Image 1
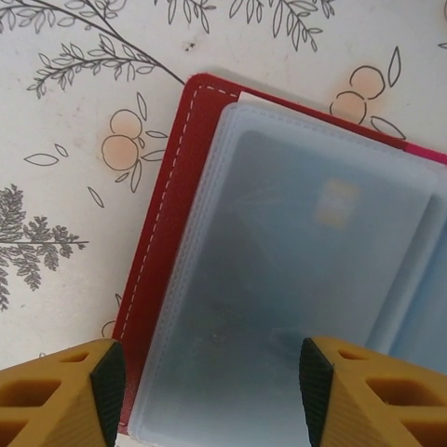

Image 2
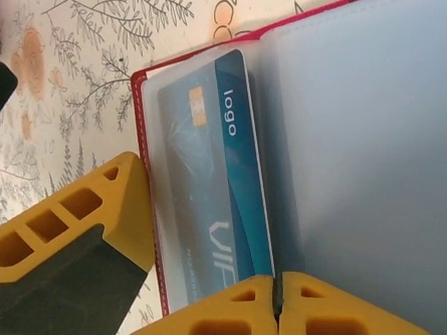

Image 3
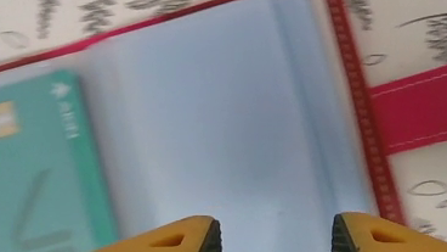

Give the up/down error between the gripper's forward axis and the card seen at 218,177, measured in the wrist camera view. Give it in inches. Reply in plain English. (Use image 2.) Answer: A correction of 0.7 inches up.
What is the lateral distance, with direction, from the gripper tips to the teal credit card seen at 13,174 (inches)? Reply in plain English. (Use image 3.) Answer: 3.4 inches left, approximately.
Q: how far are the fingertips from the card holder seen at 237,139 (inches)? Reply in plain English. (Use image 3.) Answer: Roughly 2.5 inches.
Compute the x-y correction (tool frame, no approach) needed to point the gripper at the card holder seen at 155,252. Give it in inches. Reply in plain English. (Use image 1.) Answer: Slide 0.6 inches left and 0.8 inches up.
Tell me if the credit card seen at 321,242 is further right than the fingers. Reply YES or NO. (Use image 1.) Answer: YES
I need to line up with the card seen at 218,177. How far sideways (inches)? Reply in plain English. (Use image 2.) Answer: For the card seen at 218,177: 0.6 inches left.
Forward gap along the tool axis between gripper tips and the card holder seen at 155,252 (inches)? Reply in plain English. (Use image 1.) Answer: About 0.7 inches along the axis.
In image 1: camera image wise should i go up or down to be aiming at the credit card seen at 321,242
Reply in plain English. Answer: Head up to aim at the credit card seen at 321,242.
